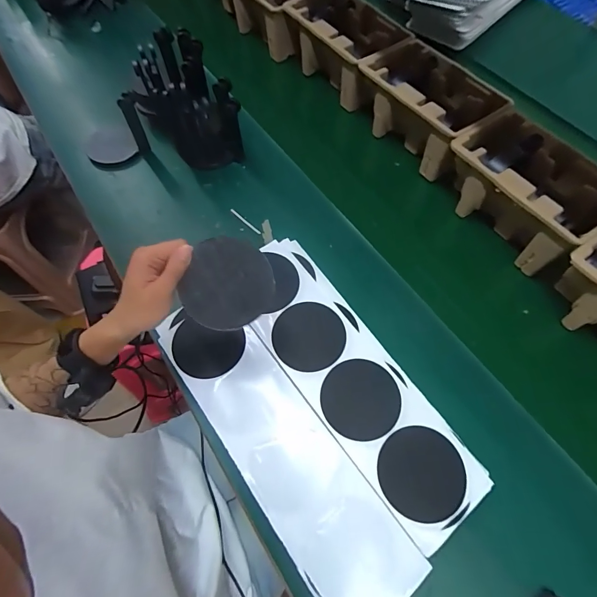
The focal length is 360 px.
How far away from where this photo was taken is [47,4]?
890 mm

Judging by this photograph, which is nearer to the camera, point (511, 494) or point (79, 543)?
point (79, 543)

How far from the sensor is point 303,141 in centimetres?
74.7

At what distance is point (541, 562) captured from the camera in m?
0.40

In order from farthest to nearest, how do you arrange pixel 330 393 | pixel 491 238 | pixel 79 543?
pixel 491 238, pixel 330 393, pixel 79 543

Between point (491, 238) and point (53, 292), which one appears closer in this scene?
point (491, 238)

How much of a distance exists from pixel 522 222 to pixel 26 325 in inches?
51.55

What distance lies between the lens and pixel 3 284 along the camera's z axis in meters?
1.12

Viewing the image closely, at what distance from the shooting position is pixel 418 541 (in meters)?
0.37

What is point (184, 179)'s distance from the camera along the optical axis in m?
0.64

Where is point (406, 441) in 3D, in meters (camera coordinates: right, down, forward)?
(0.123, 0.163, 0.411)

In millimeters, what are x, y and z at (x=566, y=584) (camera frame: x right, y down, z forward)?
(293, 312, 394)

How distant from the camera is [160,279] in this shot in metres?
0.35

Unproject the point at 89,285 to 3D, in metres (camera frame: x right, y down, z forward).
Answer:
(-0.459, -0.029, 0.790)

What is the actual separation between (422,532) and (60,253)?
5.091 feet

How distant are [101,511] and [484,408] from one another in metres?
0.46

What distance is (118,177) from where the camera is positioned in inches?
25.21

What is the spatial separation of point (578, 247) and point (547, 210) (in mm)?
62

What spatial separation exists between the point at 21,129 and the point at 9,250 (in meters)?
0.33

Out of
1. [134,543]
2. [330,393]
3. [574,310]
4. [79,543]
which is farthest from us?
[574,310]

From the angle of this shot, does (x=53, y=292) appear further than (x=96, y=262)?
Yes

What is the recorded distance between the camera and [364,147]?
709 millimetres
